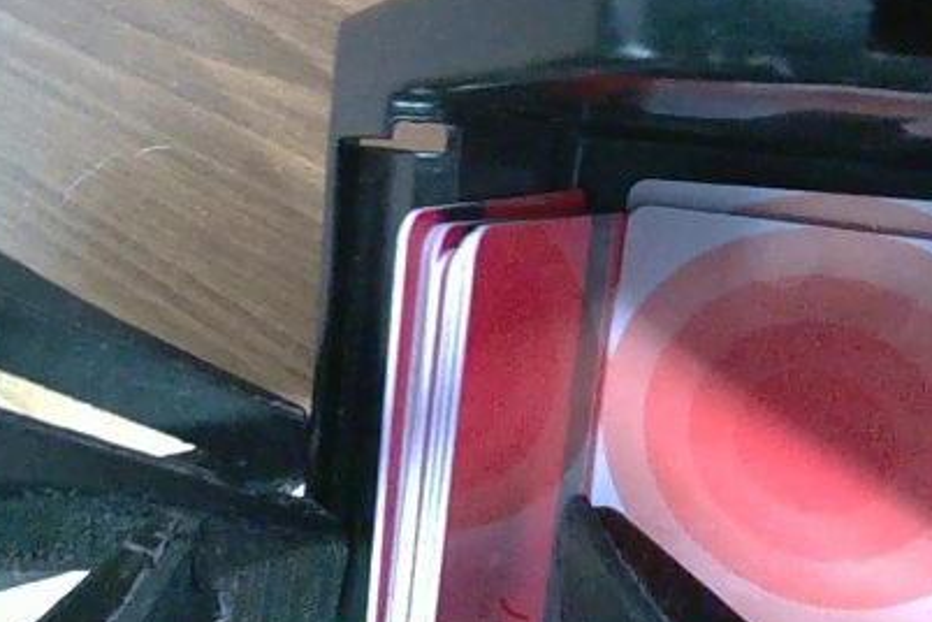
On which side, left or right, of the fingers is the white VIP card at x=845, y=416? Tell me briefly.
Right, that's it.
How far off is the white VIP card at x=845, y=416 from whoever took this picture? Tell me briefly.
10.7 cm, roughly.
